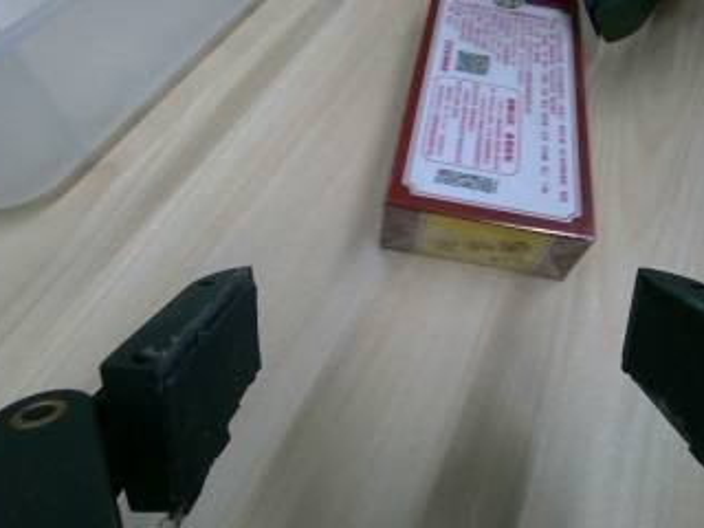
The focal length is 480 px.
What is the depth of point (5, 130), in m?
0.119
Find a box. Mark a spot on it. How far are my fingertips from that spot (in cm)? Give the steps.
Where the fingertips would meet: pixel (441, 296), depth ≈ 11.4 cm
Box: pixel (489, 192), depth ≈ 13.4 cm
Forward = object depth - fingertip depth = 13.4 - 11.4 = 2.0 cm
Right of the fingertips ≈ 1.5 cm
Down from the fingertips ≈ -2.8 cm
Distance = sqrt(forward^2 + right^2 + down^2) = sqrt(2.0^2 + 1.5^2 + (-2.8)^2) = 3.8 cm
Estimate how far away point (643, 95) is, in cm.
20.0
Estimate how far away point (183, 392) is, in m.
0.066
